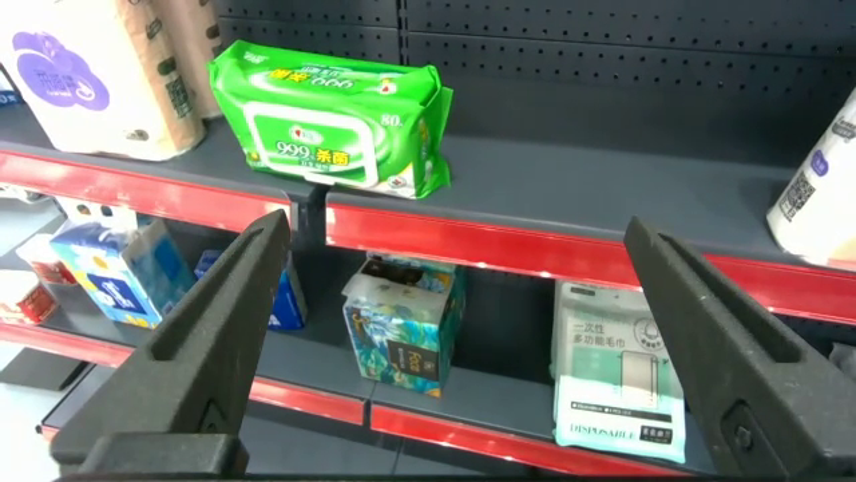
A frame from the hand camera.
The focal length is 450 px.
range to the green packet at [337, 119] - 35 cm
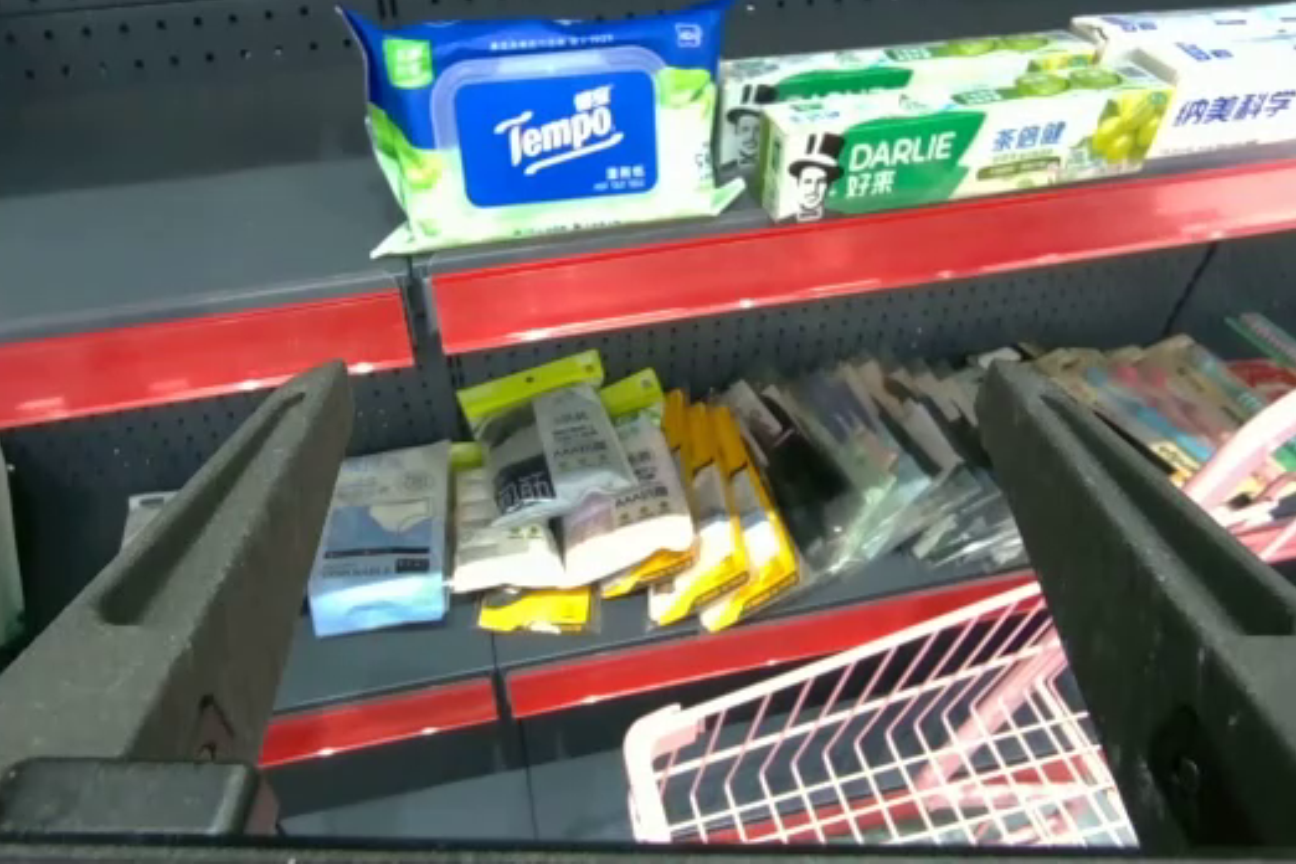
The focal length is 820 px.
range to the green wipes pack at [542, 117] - 39 cm
